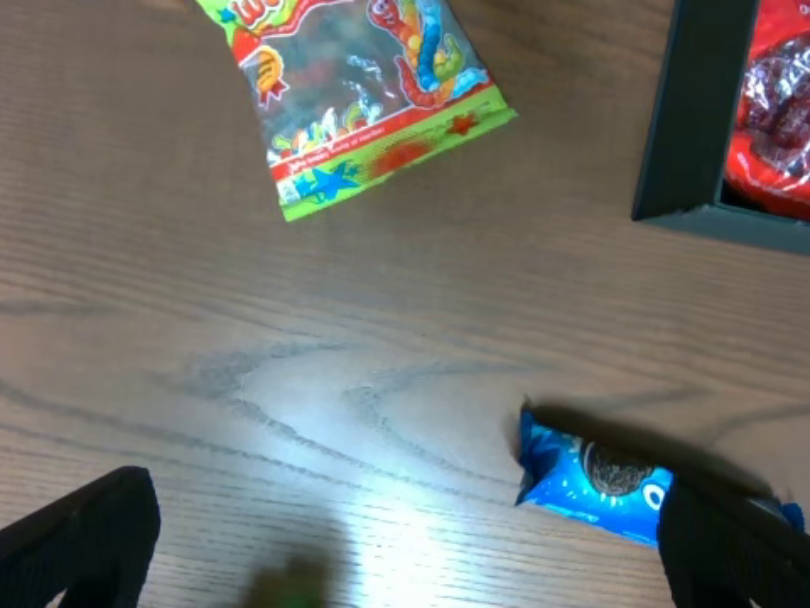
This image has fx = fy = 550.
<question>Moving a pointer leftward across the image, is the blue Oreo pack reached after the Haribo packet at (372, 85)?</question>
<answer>no</answer>
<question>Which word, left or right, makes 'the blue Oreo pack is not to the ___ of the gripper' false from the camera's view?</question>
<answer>right</answer>
